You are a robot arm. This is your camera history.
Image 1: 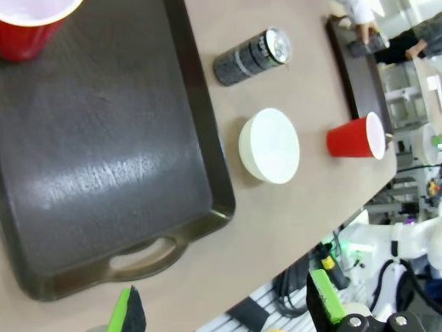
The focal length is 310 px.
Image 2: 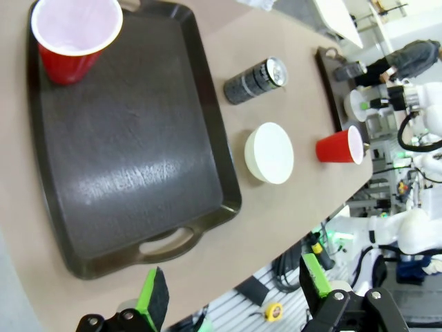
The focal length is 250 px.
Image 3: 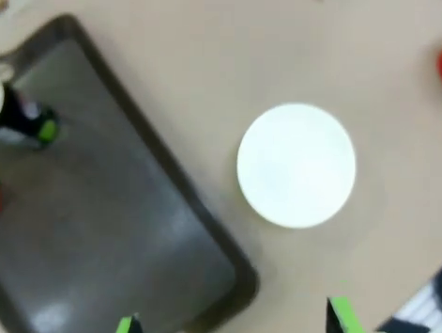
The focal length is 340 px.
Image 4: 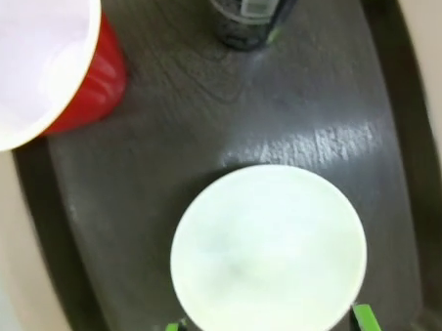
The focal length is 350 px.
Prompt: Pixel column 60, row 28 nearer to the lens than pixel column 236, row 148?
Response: yes

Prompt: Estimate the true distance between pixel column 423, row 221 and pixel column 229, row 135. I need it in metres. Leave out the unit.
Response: 0.162

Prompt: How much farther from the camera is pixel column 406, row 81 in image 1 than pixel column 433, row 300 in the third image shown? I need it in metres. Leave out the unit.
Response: 2.009

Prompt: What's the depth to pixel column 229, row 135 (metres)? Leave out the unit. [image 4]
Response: 0.242

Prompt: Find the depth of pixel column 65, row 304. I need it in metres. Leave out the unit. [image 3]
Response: 0.328

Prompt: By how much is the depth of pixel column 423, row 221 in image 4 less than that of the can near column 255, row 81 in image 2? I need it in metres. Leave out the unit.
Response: 0.153

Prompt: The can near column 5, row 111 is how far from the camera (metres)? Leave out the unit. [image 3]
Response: 0.252

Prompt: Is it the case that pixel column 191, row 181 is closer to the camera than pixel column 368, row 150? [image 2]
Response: yes

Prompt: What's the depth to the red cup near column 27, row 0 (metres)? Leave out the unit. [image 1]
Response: 0.244

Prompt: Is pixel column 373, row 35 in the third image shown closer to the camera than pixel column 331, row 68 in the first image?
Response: yes

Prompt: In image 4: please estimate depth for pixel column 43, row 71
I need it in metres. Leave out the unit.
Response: 0.209

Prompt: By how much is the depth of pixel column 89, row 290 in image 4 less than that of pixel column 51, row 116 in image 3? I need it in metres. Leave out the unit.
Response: 0.085

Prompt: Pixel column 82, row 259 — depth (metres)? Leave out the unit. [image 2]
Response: 0.282

